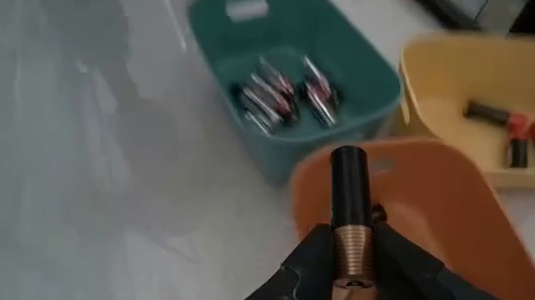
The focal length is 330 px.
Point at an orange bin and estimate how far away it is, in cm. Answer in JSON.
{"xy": [430, 187], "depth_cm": 19.7}
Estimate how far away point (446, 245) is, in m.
0.198
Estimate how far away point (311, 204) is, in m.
0.178
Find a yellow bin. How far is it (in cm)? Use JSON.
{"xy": [533, 76], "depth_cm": 26.3}
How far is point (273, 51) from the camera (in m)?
0.288
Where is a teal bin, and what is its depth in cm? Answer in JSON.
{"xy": [278, 29], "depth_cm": 28.0}
